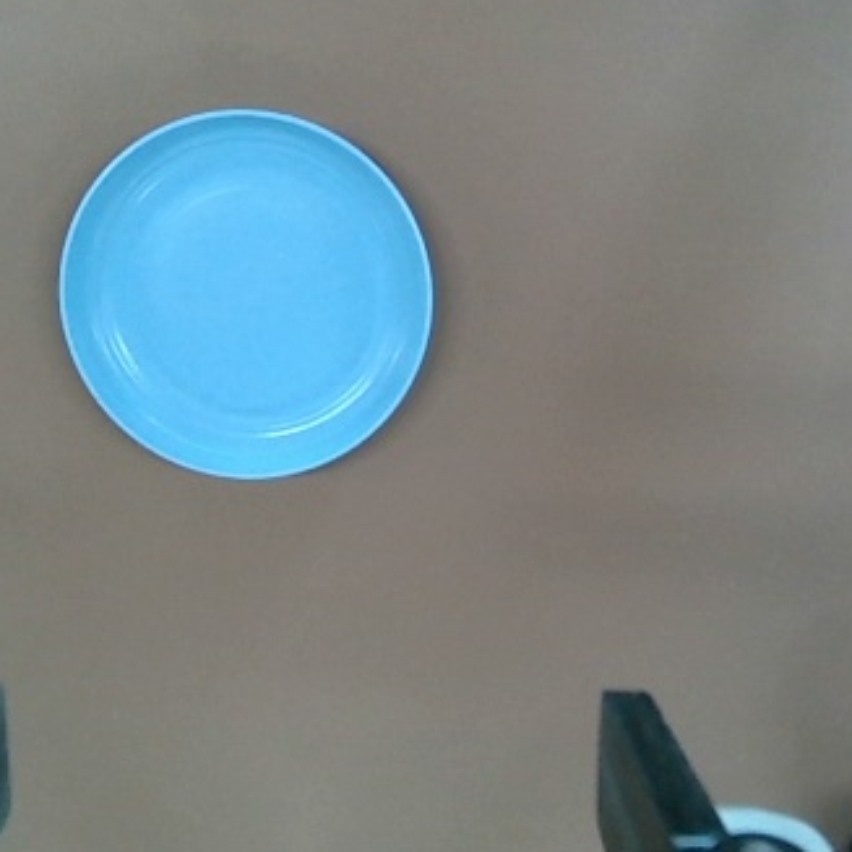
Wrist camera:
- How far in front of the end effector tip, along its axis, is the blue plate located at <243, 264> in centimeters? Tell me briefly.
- Approx. 40.0 cm.
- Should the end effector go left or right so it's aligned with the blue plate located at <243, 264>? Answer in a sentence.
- I'd say left.
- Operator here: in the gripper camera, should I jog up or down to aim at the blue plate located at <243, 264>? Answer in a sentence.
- Head up to aim at the blue plate located at <243, 264>.
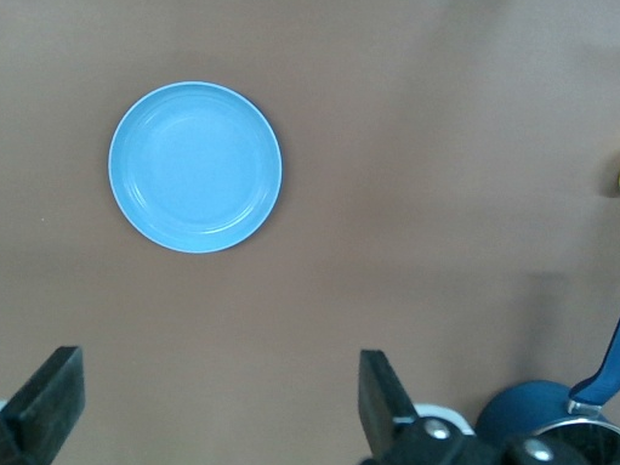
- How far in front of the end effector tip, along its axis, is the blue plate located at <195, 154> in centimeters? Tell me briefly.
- Approx. 40.2 cm.
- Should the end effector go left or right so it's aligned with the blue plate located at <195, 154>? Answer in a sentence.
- I'd say left.
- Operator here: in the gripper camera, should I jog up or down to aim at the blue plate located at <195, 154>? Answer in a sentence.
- Head up to aim at the blue plate located at <195, 154>.
